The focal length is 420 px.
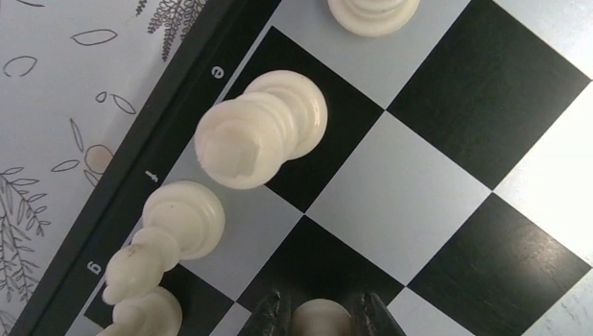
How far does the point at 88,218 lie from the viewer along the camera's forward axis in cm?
11.1

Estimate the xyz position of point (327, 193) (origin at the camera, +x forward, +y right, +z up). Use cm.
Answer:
(10.0, 0.8, -0.6)

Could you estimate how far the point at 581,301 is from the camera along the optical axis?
0.325ft

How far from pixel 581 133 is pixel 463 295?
4.7 centimetres

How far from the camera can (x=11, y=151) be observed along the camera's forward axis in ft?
0.417

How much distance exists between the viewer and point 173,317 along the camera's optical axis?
0.359 ft

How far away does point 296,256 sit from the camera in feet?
0.346

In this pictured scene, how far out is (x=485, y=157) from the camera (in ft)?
0.306

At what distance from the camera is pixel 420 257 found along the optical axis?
10.1 cm

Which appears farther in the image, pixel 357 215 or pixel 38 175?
pixel 38 175

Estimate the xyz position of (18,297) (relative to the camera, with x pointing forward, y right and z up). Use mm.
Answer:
(140, -92, -43)

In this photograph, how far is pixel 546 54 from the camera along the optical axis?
86 mm

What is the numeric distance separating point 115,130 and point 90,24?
2.9 centimetres

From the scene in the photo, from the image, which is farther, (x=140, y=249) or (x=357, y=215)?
(x=357, y=215)

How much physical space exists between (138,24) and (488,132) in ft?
0.308

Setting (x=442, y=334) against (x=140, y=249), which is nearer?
(x=140, y=249)

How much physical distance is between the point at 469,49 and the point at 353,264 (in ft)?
0.188

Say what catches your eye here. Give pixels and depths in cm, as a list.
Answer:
- board (577, 176): 9.2 cm
